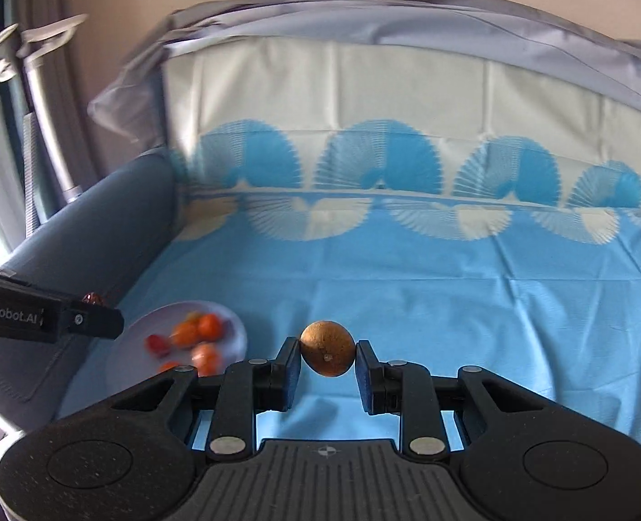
Input: What's the camera depth reading for the spot at pixel column 543, row 312 (mm)?
Output: 409 millimetres
Input: What's the range from the camera to the spot at pixel column 138, row 326 (mm)?
Output: 438 millimetres
Input: closer one? the spot at pixel column 158, row 95 / the spot at pixel column 531, row 121
Output: the spot at pixel column 531, row 121
Input: How far apart, point to point, are the spot at pixel column 158, row 95 and the spot at pixel column 543, row 312 (mm)?
Output: 888 millimetres
